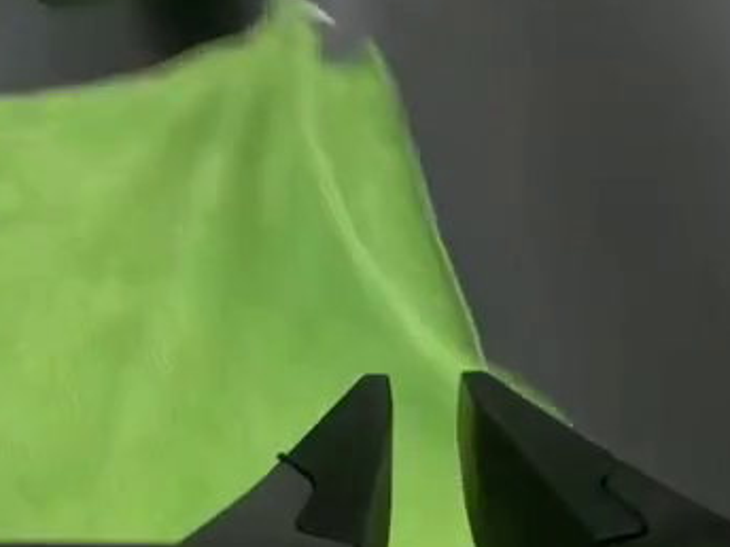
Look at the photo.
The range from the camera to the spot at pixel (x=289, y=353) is 25 cm.
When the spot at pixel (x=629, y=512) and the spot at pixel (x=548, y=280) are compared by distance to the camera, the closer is the spot at pixel (x=629, y=512).
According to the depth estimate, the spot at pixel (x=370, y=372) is 24 cm from the camera.
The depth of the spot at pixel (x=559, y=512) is 6 cm.
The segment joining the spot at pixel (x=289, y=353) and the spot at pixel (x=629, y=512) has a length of 19 cm.
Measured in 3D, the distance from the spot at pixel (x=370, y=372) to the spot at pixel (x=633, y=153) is 16 cm.
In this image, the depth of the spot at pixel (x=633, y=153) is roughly 31 cm.
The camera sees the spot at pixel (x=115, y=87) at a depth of 33 cm.
